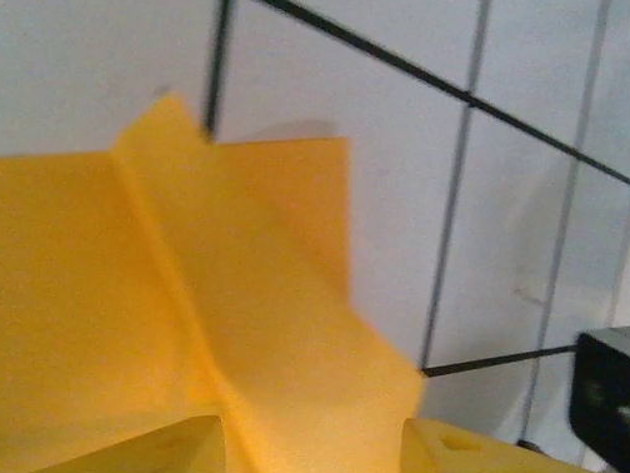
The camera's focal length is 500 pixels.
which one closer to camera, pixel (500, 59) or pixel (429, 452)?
pixel (429, 452)

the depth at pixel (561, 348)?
0.269 m

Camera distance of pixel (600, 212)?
0.277 m

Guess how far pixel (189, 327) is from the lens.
0.113 m

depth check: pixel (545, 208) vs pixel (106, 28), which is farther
pixel (545, 208)

